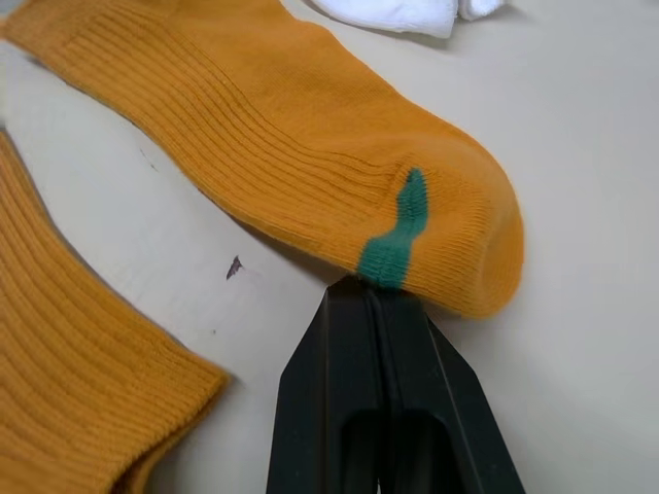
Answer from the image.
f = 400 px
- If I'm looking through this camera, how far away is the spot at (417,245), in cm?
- 8.3 centimeters
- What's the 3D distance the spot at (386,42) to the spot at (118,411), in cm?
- 16.0 centimeters
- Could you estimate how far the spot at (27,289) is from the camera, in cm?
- 10.2 centimeters
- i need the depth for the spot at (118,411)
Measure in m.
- 0.088 meters
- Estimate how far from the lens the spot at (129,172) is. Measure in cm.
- 12.7 centimeters
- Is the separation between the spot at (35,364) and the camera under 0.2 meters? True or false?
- True
